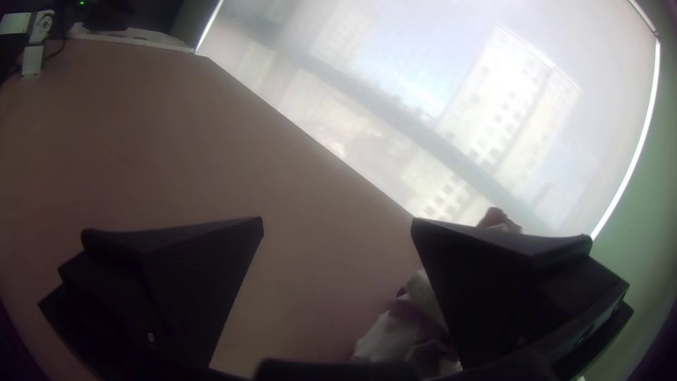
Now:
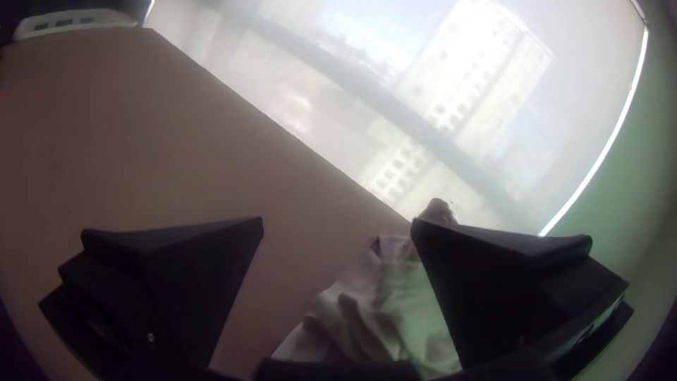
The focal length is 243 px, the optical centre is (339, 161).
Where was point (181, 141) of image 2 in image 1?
[253, 158]
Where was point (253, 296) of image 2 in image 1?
[331, 297]
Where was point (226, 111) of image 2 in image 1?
[288, 138]
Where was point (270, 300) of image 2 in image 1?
[346, 302]
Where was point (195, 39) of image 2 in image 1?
[248, 73]
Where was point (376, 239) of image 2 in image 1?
hidden
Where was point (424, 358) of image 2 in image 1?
hidden
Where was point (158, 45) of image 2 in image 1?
[215, 73]
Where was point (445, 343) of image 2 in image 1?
hidden
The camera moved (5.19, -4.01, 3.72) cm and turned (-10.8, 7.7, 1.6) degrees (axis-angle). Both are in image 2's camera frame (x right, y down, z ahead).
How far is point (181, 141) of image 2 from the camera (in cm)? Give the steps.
In image 1: (253, 158)
Lens distortion: too large to triangulate
Estimated depth ~ 32.5 cm
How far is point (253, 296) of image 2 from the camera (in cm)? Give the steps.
In image 1: (331, 297)
Lens distortion: too large to triangulate
Estimated depth ~ 21.4 cm
